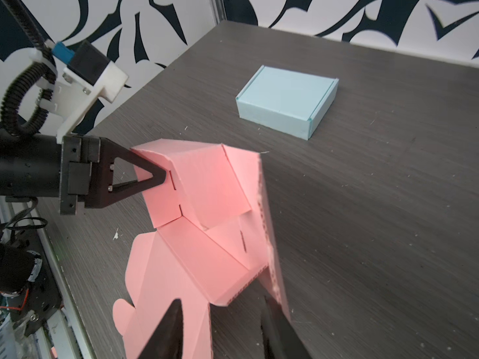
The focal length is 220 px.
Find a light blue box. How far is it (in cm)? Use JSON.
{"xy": [285, 100], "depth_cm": 38.7}
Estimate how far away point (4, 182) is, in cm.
18.6
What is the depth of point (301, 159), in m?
0.37
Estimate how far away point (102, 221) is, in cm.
40.9
